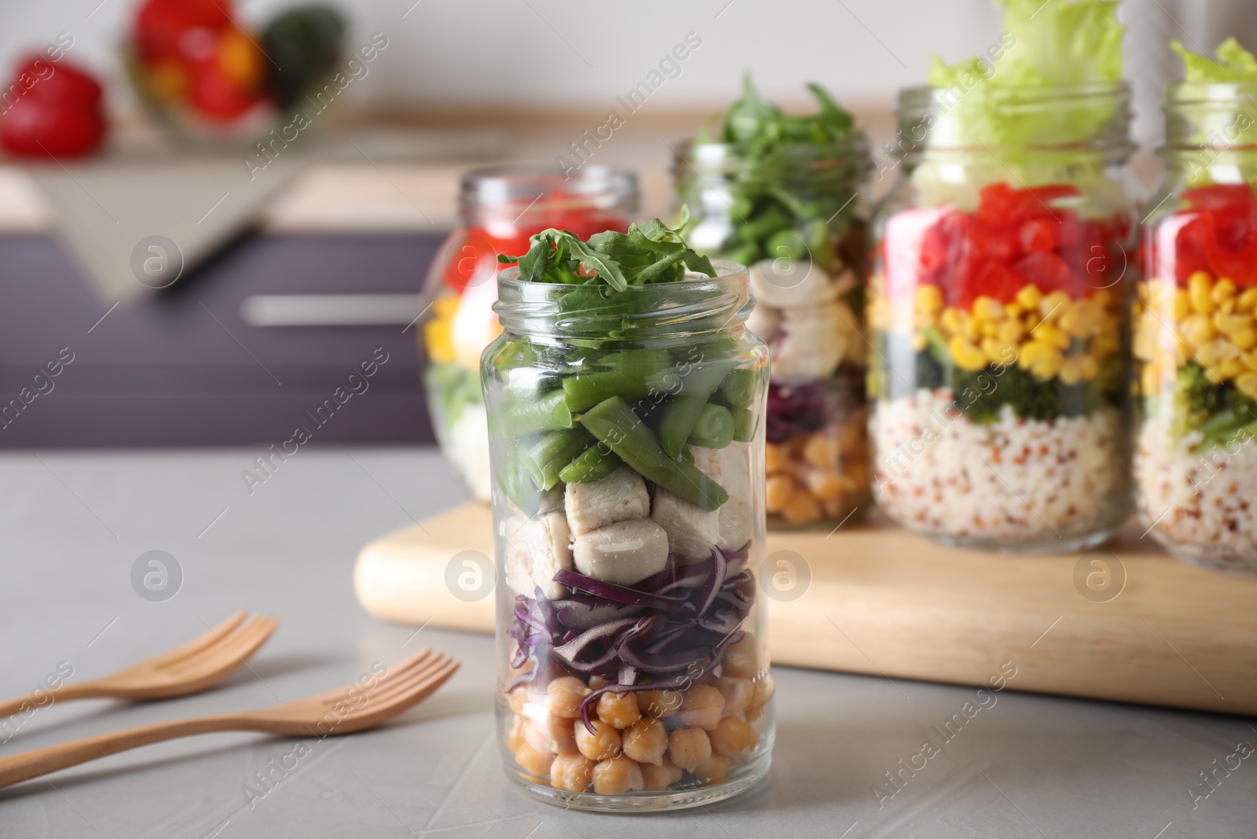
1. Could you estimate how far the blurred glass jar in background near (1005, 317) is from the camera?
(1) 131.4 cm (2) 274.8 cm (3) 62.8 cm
(3) 62.8 cm
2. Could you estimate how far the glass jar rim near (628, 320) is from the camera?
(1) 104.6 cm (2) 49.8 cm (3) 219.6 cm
(2) 49.8 cm
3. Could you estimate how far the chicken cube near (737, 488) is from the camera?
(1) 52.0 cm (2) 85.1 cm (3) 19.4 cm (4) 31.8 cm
(1) 52.0 cm
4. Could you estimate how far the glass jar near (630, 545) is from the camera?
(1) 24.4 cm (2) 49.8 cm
(2) 49.8 cm
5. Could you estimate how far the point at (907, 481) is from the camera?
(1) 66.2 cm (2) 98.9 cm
(1) 66.2 cm
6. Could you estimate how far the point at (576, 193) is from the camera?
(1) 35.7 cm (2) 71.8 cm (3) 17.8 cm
(2) 71.8 cm
